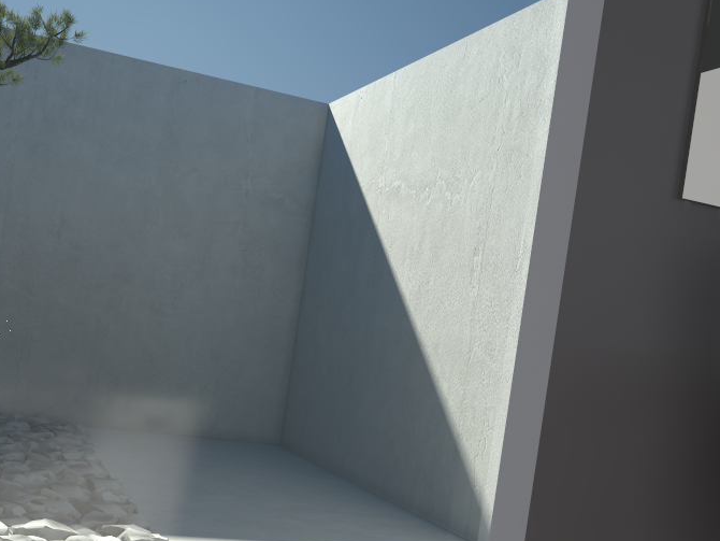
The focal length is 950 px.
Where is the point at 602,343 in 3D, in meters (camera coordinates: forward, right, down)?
(1.49, 0.38, 0.11)

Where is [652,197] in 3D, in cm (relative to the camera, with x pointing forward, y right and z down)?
(153, 46, -11)

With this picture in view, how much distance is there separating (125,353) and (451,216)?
552 mm

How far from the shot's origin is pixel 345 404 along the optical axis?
145 cm

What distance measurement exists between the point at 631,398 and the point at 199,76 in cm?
82

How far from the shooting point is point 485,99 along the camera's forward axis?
154cm

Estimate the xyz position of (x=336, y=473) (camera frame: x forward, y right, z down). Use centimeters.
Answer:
(144, -4, 31)

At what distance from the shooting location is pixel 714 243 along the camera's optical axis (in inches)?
61.9

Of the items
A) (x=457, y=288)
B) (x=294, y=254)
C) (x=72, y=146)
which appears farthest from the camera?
(x=457, y=288)

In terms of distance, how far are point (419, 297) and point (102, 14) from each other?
24.4 inches

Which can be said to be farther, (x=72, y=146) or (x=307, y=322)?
(x=307, y=322)

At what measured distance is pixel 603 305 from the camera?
1.49 meters

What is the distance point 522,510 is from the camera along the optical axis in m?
1.45

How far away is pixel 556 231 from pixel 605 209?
81 millimetres

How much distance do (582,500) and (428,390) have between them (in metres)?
0.29

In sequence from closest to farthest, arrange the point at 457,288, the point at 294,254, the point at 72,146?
the point at 72,146, the point at 294,254, the point at 457,288

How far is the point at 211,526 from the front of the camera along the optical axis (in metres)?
1.36

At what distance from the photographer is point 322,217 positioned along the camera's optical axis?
1.43m

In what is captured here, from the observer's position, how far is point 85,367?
129 centimetres

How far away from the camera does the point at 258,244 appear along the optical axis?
139 cm

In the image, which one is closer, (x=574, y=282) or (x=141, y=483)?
(x=141, y=483)

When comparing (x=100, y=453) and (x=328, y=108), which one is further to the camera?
(x=328, y=108)

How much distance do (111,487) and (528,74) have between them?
0.92 meters
